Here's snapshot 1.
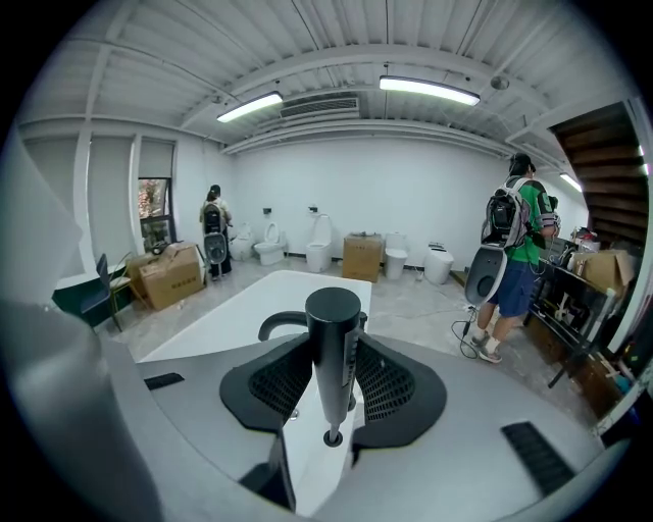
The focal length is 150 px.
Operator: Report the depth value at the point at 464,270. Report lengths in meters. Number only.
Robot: 2.54
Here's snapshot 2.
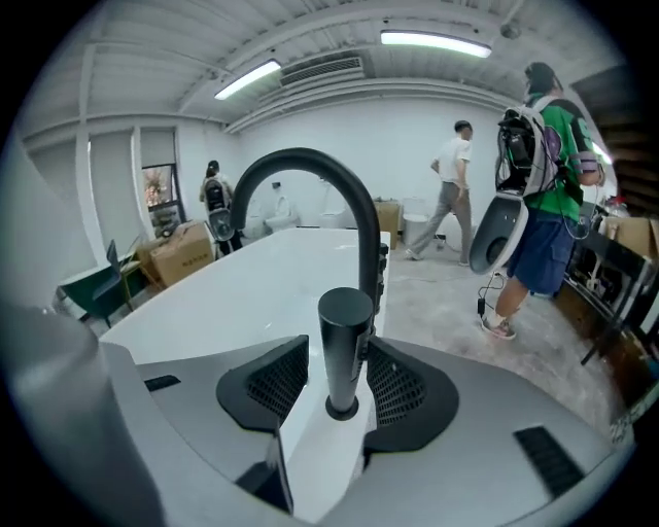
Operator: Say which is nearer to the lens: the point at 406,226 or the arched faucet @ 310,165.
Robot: arched faucet @ 310,165
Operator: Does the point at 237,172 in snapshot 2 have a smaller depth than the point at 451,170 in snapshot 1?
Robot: No.
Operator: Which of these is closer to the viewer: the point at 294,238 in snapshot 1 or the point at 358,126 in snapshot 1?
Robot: point at 358,126 in snapshot 1
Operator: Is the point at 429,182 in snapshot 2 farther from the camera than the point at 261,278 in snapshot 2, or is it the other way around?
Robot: point at 429,182 in snapshot 2
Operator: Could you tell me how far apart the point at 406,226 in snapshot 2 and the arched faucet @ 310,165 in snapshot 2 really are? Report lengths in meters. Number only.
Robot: 2.37
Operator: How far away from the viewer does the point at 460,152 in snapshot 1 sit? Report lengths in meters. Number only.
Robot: 2.03
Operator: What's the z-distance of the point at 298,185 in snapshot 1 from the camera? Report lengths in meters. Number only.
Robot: 2.98
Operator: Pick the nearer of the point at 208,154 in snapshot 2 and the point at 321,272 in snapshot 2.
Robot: point at 321,272 in snapshot 2
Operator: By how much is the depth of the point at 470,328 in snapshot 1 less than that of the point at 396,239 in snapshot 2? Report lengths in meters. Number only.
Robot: 0.88
